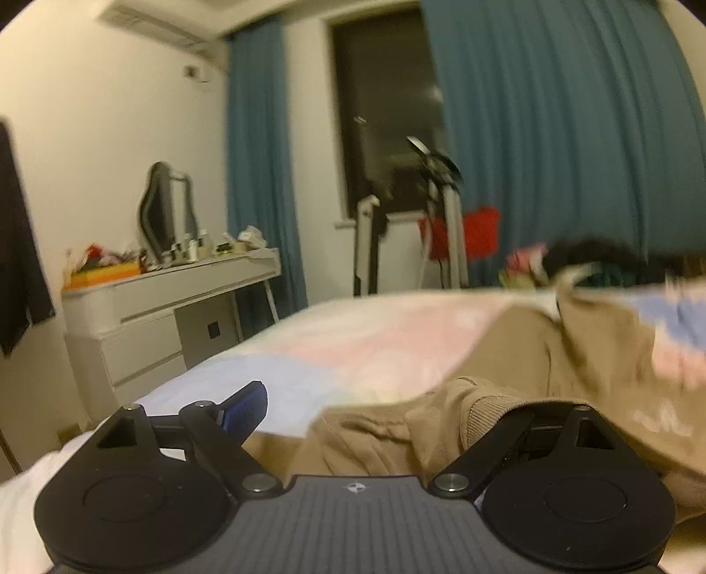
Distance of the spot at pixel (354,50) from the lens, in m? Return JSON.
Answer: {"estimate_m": 1.686}
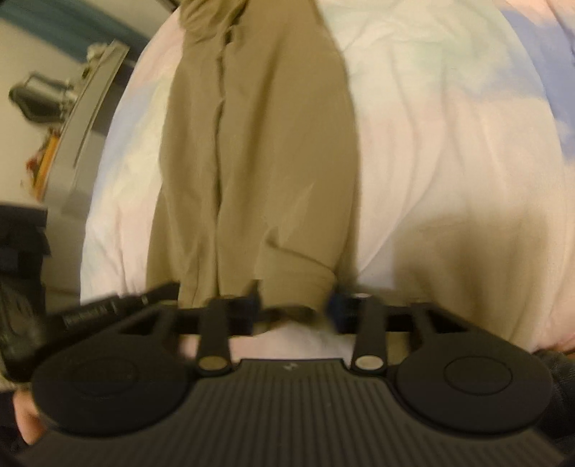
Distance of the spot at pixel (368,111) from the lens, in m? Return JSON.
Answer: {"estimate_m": 0.173}
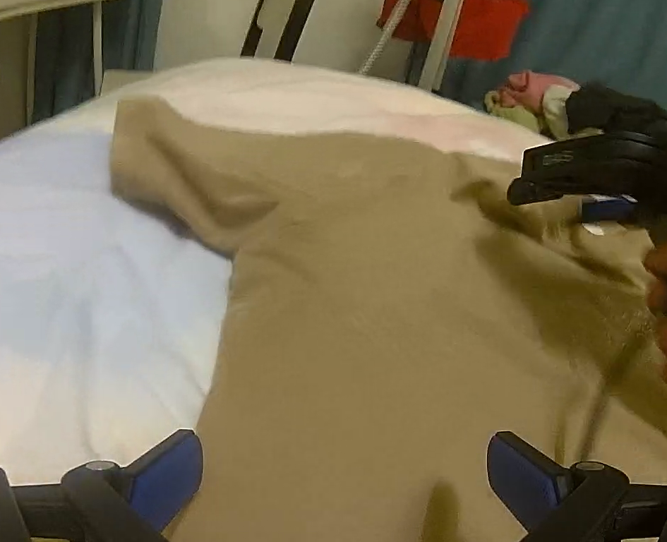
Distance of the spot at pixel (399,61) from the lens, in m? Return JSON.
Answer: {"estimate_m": 1.209}
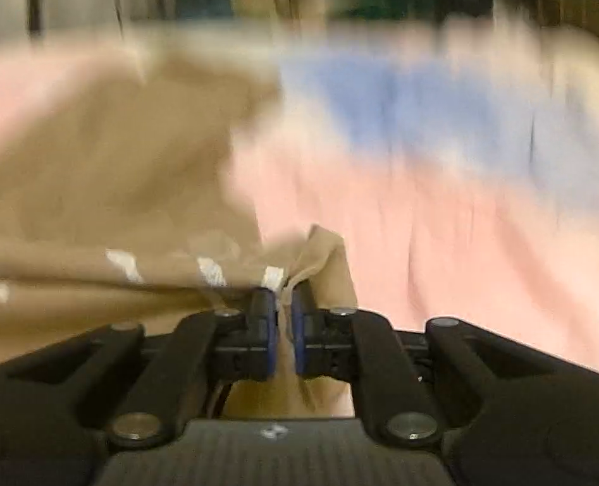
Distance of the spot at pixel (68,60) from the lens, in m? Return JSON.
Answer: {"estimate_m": 0.572}
